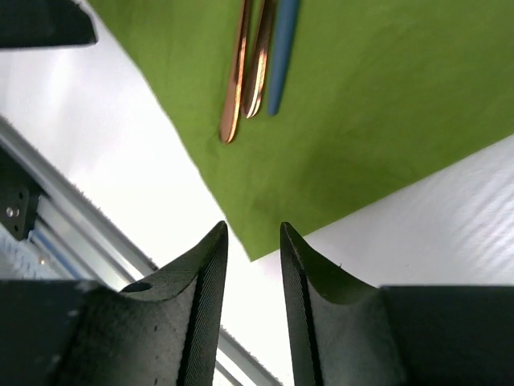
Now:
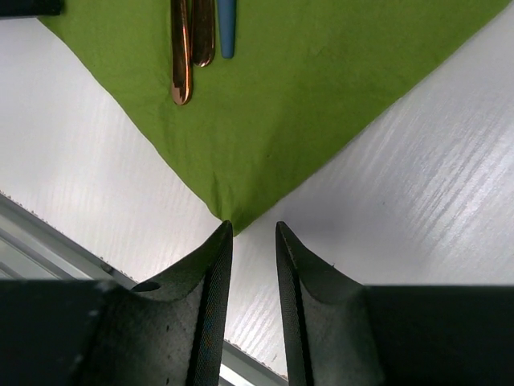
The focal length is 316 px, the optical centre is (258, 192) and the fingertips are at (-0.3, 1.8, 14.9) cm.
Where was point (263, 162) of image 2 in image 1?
[287, 207]
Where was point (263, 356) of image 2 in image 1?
[265, 358]
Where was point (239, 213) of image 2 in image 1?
[261, 244]
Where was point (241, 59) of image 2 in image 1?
[282, 120]
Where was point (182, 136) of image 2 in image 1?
[223, 169]
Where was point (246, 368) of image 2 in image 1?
[250, 367]
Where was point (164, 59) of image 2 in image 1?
[217, 104]
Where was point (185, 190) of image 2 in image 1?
[219, 215]
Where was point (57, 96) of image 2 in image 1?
[126, 112]
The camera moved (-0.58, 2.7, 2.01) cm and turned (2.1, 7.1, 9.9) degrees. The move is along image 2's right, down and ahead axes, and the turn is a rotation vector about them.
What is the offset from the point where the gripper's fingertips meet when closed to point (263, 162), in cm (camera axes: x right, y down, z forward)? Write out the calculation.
Match in image 1: (287, 207)
Lens distortion: small
Without the rotation = (287, 207) rotated by (-2.1, -7.1, -9.9) degrees = (251, 217)
Parallax in y = 217 - 162 = 55 px
Pixels from centre = 217 - 192 = 25 px
Depth = (focal length * move down - pixels from centre * move ahead) / parallax = (316 * 2.7 - 25 * 2.01) / 55 = (853.2 - 50.25) / 55 = 802.95 / 55 = 14.6 cm
Right of the camera = (x - centre x) * depth / focal length = (263 - 258) * 14.6 / 316 = 0.2 cm
Down from the camera = (y - centre y) * depth / focal length = (162 - 192) * 14.6 / 316 = -1.4 cm
Offset = (right, down, depth) - fingertips = (0.2, -1.4, 14.6) - (-0.3, 1.8, 14.9) = (0.5, -3.2, -0.3) cm
Would the fingertips close on that exact spot? no
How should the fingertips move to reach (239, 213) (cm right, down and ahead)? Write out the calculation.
Match in image 1: (261, 244)
Lens distortion: small
Without the rotation = (261, 244) rotated by (-2.1, -7.1, -9.9) degrees = (232, 258)
Parallax in y = 258 - 213 = 45 px
Pixels from centre = 258 - 192 = 66 px
Depth = (focal length * move down - pixels from centre * move ahead) / parallax = (316 * 2.7 - 66 * 2.01) / 45 = (853.2 - 132.66) / 45 = 720.54 / 45 = 16.0 cm
Right of the camera = (x - centre x) * depth / focal length = (239 - 258) * 16.0 / 316 = -1.0 cm
Down from the camera = (y - centre y) * depth / focal length = (213 - 192) * 16.0 / 316 = 1.1 cm
Offset = (right, down, depth) - fingertips = (-1.0, 1.1, 16.0) - (-0.3, 1.8, 14.9) = (-0.7, -0.7, 1.1) cm
Would the fingertips close on that exact spot? maybe
